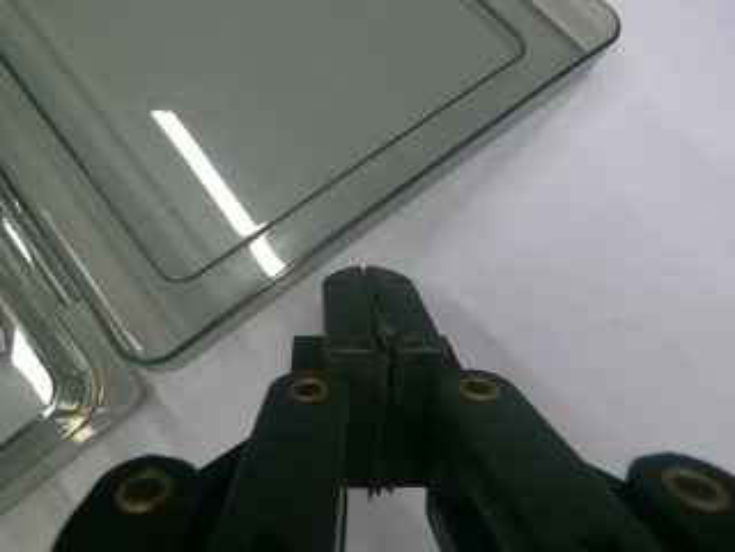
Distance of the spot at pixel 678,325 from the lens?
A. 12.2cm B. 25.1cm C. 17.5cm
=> A. 12.2cm
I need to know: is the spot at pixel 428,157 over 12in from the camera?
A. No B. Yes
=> A. No
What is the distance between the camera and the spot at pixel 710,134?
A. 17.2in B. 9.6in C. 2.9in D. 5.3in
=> D. 5.3in
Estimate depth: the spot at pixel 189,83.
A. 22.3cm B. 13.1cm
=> B. 13.1cm
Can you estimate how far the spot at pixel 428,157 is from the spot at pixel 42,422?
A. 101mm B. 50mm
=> A. 101mm
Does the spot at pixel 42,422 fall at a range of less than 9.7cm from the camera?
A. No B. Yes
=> B. Yes
